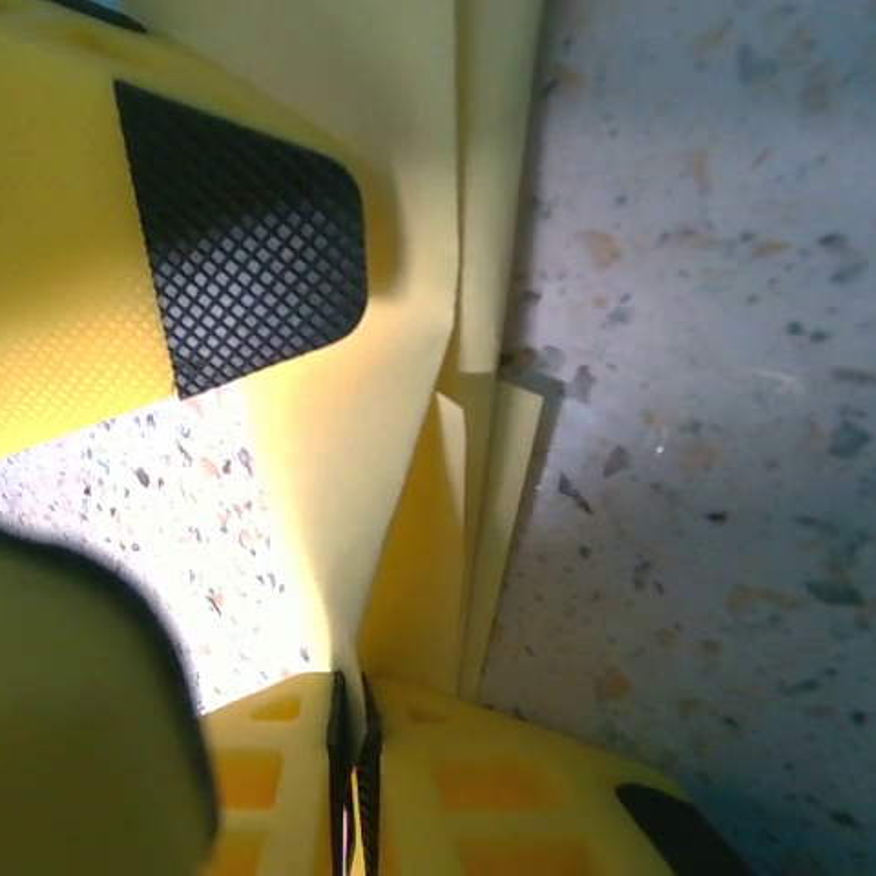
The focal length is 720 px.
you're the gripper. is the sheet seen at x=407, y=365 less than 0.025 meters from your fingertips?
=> No
